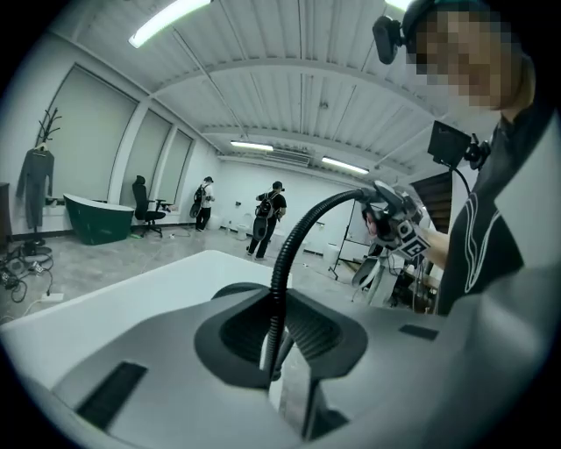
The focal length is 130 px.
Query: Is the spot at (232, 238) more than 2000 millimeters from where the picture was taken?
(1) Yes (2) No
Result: 1
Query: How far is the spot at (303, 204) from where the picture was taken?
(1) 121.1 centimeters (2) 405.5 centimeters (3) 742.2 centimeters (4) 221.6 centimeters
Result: 2
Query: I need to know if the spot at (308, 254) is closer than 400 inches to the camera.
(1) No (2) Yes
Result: 2
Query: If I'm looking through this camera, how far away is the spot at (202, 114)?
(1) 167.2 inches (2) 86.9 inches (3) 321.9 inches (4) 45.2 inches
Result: 2
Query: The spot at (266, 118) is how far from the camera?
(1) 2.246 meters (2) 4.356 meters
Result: 1
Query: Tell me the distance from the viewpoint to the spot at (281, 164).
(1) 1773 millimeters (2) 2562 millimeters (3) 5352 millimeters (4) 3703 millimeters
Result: 4
